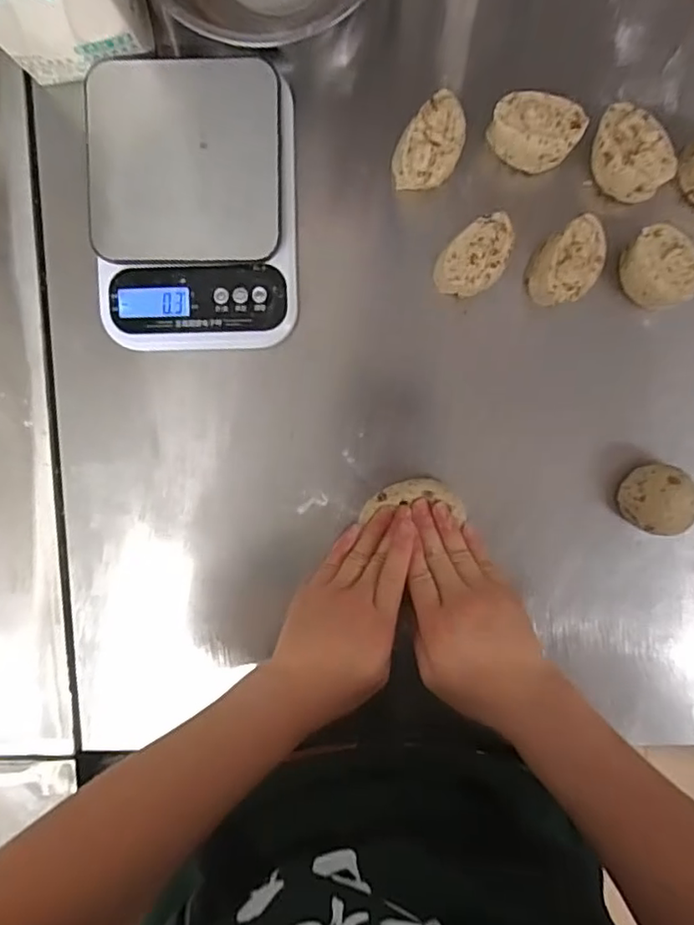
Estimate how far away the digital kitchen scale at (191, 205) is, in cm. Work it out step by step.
Opposite edges: (189, 58), (189, 351)
Real size: about 21.5 cm
Size in pixels = 351 - 58 = 293 px
Focal length: about 600 px
Depth = focal length * real size / size in pixels = 600 * 21.5 / 293 = 44.0 cm
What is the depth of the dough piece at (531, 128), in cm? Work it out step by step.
Opposite edges: (486, 131), (585, 131)
Real size: about 6.9 cm
Size in pixels = 585 - 486 = 99 px
Depth = focal length * real size / size in pixels = 600 * 6.9 / 99 = 41.8 cm
